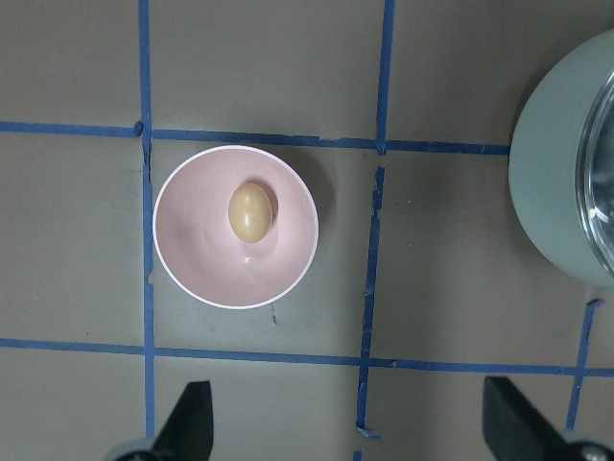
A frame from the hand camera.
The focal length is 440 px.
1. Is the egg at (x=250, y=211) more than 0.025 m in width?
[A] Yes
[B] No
A
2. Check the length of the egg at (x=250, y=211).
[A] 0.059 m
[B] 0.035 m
A
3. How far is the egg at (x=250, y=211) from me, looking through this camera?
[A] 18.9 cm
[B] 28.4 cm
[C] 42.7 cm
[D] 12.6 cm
C
